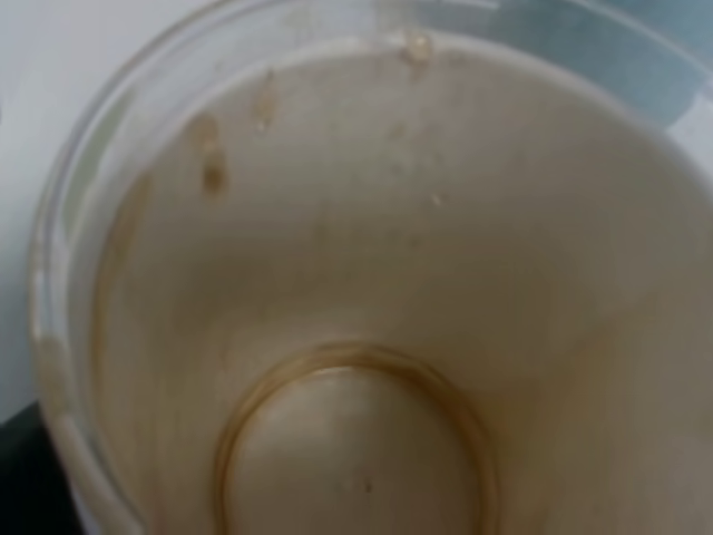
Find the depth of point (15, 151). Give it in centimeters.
17.5 cm
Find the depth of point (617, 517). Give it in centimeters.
10.4 cm
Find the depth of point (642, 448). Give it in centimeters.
9.6 cm
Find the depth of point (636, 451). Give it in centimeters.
9.7 cm
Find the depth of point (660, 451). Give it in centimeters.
9.2 cm
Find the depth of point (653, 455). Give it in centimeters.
9.3 cm
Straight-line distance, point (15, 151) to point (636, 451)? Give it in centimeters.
16.0 cm
